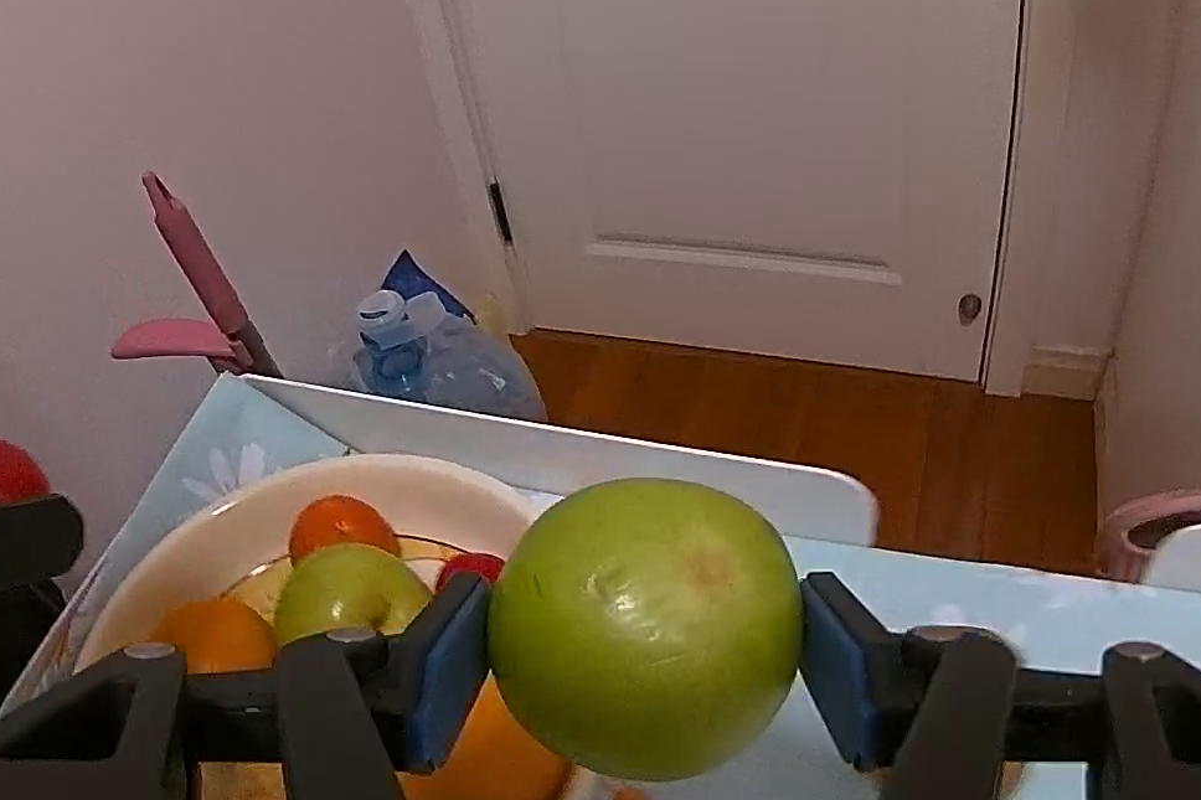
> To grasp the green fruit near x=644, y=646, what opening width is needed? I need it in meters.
0.044 meters.
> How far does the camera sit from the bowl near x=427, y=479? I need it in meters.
0.341 meters.
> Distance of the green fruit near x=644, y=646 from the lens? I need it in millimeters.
115 millimeters.
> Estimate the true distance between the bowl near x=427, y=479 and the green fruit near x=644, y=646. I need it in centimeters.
24.0 centimeters.
